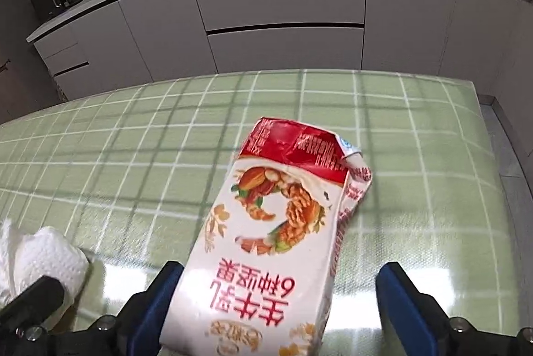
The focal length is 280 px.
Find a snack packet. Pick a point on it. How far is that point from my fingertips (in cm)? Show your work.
Where the fingertips would meet: pixel (283, 266), depth ≈ 12.9 cm
Snack packet: pixel (249, 310), depth ≈ 8.9 cm
Ahead = object depth - fingertip depth = 8.9 - 12.9 = -4.0 cm
Right of the fingertips ≈ -1.2 cm
Down from the fingertips ≈ 0.5 cm
Straight-line distance = √(ahead² + right² + down²) = √((-4.0)² + (-1.2)² + 0.5²) = 4.2 cm
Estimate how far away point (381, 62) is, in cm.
127.1
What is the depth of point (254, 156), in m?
0.122
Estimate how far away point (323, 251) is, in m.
0.101
